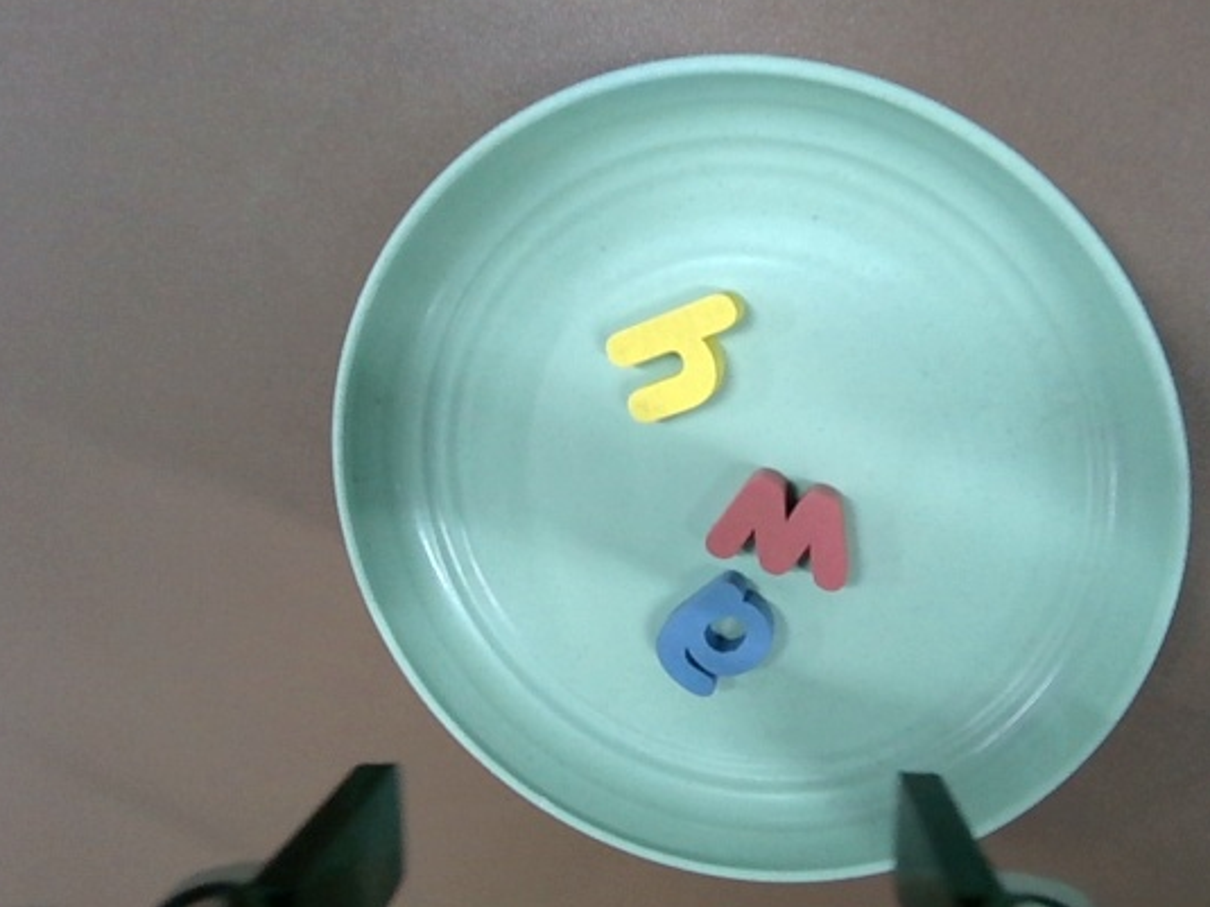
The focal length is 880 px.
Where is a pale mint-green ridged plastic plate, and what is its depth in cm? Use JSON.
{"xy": [948, 358], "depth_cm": 20.1}
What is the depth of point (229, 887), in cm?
11.1
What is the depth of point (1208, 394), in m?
0.196
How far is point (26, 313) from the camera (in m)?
0.266
